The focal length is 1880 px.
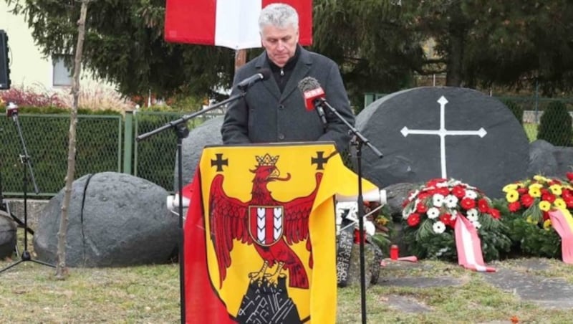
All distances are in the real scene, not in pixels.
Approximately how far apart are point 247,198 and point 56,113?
13.6 m

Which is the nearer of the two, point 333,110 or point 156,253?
point 333,110

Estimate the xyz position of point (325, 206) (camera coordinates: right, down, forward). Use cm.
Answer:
(19, 22, 903)

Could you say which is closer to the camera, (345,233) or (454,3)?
(345,233)

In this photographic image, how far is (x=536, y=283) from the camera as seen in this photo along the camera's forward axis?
14.5 meters

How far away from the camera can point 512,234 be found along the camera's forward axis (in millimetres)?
17081

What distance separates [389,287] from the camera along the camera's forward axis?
14.1 metres

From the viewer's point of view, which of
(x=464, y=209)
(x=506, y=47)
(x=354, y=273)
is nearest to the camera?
(x=354, y=273)

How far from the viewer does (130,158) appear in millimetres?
22042

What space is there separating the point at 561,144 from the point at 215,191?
52.3 ft

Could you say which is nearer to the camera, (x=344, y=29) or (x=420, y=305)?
(x=420, y=305)

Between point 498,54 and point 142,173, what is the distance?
4780 mm

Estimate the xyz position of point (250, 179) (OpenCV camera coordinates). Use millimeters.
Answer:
(-177, 86, 9181)

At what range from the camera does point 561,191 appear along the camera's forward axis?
17.6m

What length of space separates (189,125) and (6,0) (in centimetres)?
712

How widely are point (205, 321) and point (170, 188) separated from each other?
1267cm

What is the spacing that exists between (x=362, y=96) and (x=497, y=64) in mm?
2227

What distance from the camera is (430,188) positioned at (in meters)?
17.2

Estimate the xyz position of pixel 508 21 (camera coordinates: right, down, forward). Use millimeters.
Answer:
(2505, -1590, 21217)

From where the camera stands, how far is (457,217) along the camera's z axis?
1673 centimetres

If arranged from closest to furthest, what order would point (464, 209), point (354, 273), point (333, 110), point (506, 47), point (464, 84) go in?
point (333, 110) < point (354, 273) < point (464, 209) < point (506, 47) < point (464, 84)

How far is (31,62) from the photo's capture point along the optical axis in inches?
2242

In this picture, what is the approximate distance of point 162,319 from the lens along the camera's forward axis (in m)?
12.1
